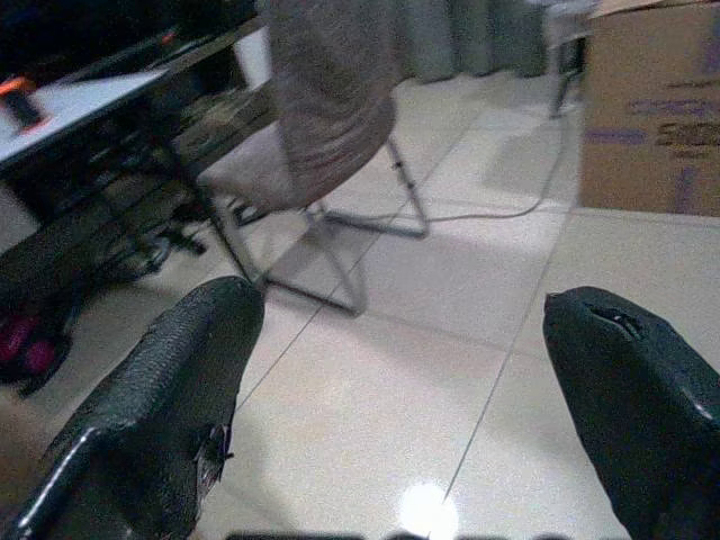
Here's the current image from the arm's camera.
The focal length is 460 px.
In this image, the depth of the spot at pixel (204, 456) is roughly 75 millimeters.
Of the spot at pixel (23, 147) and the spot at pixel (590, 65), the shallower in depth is the spot at pixel (23, 147).
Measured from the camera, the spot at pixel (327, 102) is 922 millimeters away.
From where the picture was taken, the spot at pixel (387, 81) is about 1060 millimeters away.
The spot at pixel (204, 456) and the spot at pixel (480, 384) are 943 millimeters apart.
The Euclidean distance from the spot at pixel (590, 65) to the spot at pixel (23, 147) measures 1173 millimeters.
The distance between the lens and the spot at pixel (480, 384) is 953 millimeters.
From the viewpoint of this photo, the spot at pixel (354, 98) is 973 millimeters away.
